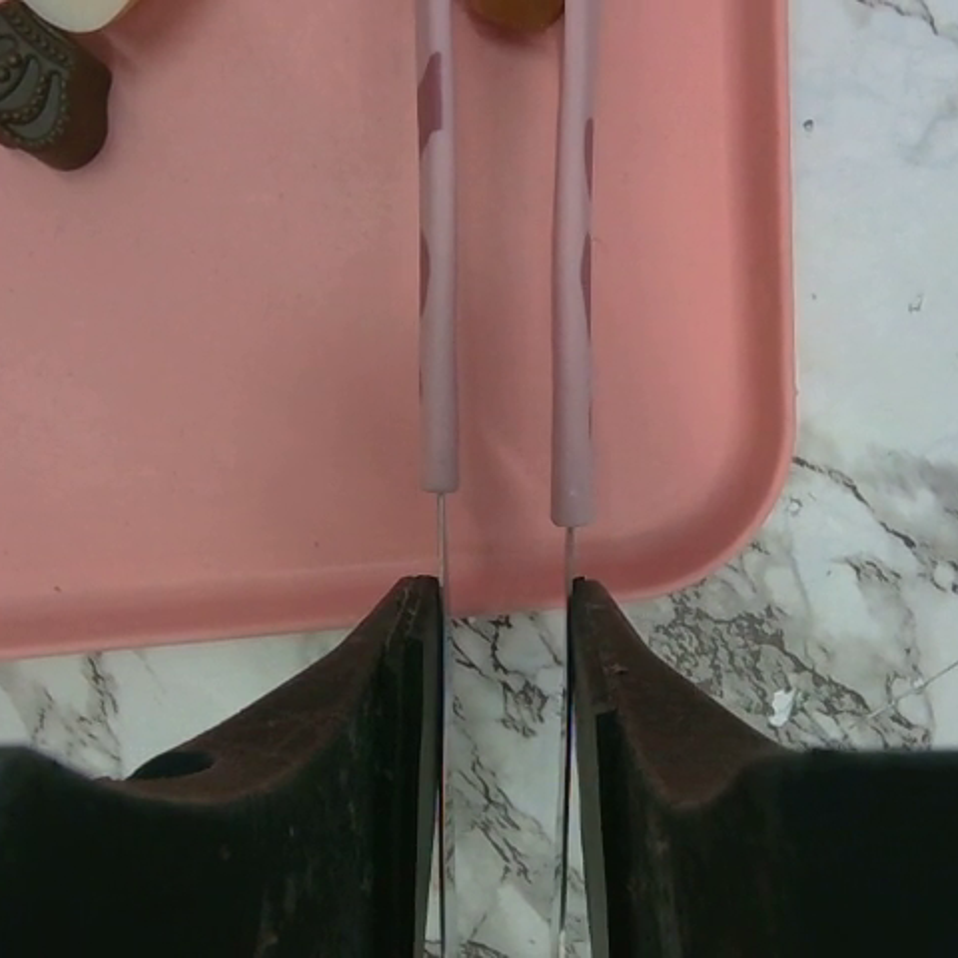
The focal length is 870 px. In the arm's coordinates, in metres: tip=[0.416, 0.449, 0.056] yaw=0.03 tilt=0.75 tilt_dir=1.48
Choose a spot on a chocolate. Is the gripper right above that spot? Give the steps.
Chocolate: at (24, 78)
Where the gripper would land: (497, 556)
Error right in the image ≈ -0.078 m
Error up in the image ≈ 0.088 m
Image right, in the arm's axes = (cos(yaw), sin(yaw)) = (cos(0.03), sin(0.03)) = (1.000, 0.030)
Image up, in the arm's axes = (-sin(yaw), cos(yaw)) = (-0.030, 1.000)
Move = error right · image right + error up · image up = -0.078 · (1.000, 0.030) + 0.088 · (-0.030, 1.000) = (-0.081, 0.086) m
New position = tip + move = (0.416, 0.449) + (-0.081, 0.086) = (0.335, 0.535) m
Distance to move = √((-0.081)² + 0.086²) = 0.118 m
Lined up (within 0.02 m)? 0.118 ≥ 0.02, so no
